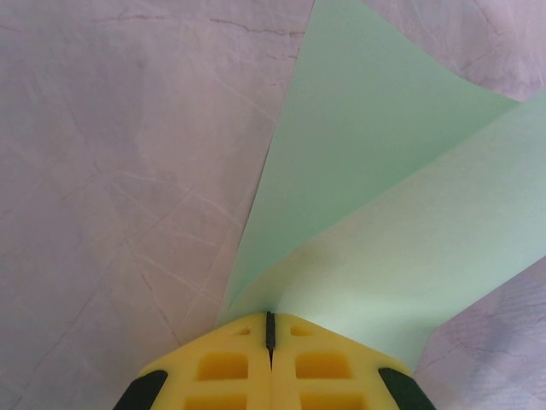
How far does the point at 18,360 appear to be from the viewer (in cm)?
6.4

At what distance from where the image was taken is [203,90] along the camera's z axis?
68 millimetres

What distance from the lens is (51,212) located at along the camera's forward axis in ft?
0.197

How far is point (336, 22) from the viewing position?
0.079 m

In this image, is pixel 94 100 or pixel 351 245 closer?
pixel 94 100

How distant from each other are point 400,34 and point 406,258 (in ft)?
0.229

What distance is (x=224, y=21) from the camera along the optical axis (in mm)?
66

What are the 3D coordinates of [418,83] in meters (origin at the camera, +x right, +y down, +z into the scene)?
(0.043, -0.035, 0.096)

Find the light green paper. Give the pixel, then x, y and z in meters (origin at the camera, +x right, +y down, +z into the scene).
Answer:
(367,214), at (0.029, 0.003, 0.099)

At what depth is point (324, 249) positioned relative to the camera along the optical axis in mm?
95

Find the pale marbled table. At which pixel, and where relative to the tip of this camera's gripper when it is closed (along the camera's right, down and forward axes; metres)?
[112, 171], offset (-0.030, -0.042, -0.029)

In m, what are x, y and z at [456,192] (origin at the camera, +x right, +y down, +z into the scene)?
(0.066, -0.005, 0.116)

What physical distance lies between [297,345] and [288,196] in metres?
0.035

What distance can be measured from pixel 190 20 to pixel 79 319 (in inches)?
2.48

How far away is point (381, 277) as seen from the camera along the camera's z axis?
0.364 ft

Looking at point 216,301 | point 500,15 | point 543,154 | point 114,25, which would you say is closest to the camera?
point 114,25

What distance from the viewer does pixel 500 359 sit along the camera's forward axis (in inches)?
7.83

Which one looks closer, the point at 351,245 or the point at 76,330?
the point at 76,330

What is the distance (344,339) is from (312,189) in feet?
0.121
